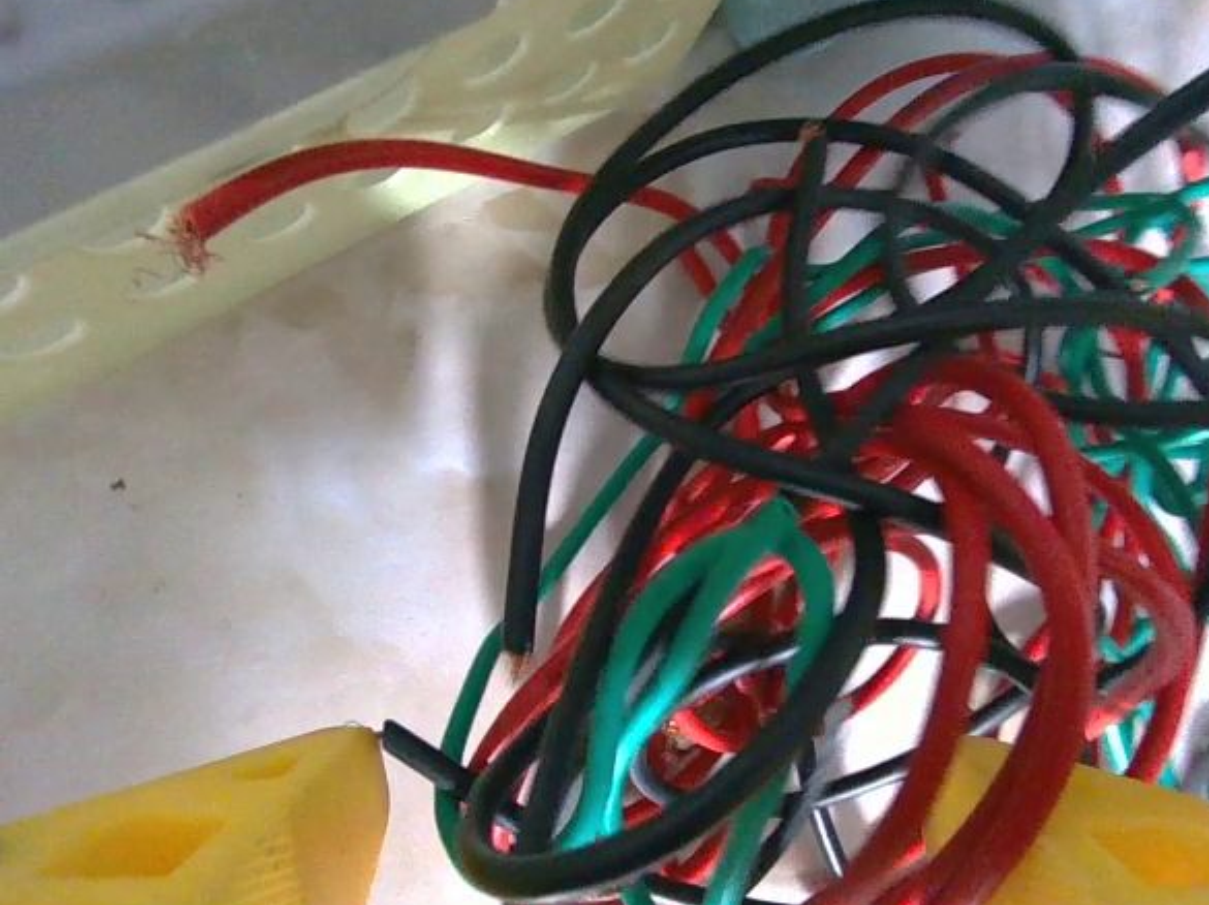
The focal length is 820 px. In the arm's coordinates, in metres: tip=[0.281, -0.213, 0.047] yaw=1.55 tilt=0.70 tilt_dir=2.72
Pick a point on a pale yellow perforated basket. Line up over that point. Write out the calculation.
Pale yellow perforated basket: pixel (94, 294)
Spot straight below the gripper: (654, 774)
Gap right in the picture ≈ -0.064 m
Gap up in the picture ≈ 0.053 m
Picture right, in the arm's axes = (cos(yaw), sin(yaw)) = (cos(1.55), sin(1.55)) = (0.021, 1.000)
Picture up, in the arm's axes = (-sin(yaw), cos(yaw)) = (-1.000, 0.021)
Move = gap right × picture right + gap up × picture up = -0.064 × (0.021, 1.000) + 0.053 × (-1.000, 0.021) = (-0.054, -0.063) m
Target = tip + move = (0.281, -0.213) + (-0.054, -0.063) = (0.227, -0.276) m
Distance to move = √((-0.054)² + (-0.063)²) = 0.083 m
Lined up before moving (within 0.02 m)? 0.083 ≥ 0.02, so no
